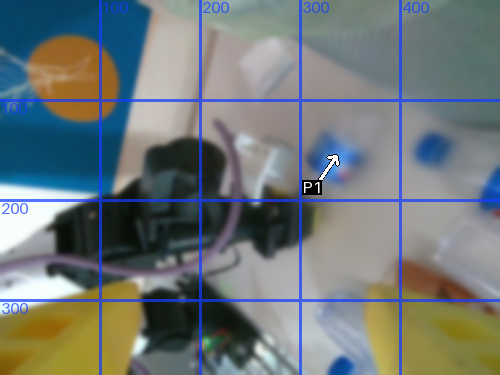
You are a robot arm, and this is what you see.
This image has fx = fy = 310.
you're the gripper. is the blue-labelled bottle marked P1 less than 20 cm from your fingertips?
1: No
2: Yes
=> 1
